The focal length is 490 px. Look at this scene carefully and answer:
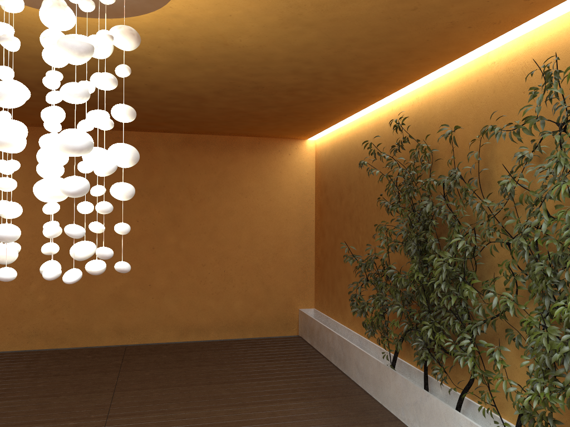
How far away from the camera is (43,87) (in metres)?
4.65

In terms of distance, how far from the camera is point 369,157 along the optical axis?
5.64 meters

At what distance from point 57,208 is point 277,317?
542 centimetres

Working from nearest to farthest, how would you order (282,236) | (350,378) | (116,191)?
(116,191)
(350,378)
(282,236)

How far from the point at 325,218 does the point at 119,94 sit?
133 inches

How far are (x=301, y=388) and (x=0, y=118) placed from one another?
13.0 ft

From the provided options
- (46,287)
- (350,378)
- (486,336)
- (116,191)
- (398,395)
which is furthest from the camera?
(46,287)

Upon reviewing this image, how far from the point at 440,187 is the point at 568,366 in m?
2.01

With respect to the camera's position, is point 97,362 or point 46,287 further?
point 46,287

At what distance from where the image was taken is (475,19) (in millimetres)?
3012

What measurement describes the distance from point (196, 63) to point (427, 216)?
2.23 m

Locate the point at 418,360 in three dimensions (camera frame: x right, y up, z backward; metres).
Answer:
(1.17, -1.29, -4.33)

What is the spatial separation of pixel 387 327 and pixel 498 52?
99.7 inches

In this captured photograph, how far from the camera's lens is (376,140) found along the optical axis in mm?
5454

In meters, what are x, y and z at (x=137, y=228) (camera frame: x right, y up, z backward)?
(-2.08, -0.21, -6.96)

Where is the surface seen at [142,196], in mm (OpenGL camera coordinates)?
(-2020, 240, -6983)

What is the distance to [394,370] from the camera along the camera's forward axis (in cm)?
458

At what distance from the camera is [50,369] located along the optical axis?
226 inches

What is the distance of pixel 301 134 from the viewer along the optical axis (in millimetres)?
7171

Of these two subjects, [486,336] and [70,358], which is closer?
[486,336]

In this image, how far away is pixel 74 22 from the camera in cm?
227

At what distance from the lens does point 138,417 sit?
14.3ft

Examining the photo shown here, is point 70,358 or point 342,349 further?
point 70,358
